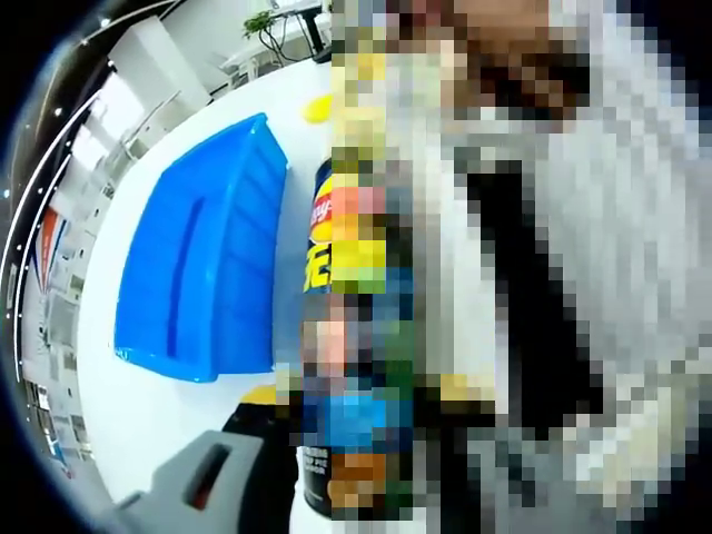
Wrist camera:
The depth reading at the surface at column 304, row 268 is 0.183 m.
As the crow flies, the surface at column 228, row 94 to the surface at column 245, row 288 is 0.700 m.
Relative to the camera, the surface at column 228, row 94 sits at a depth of 0.456 m.
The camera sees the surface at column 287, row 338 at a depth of 0.165 m.
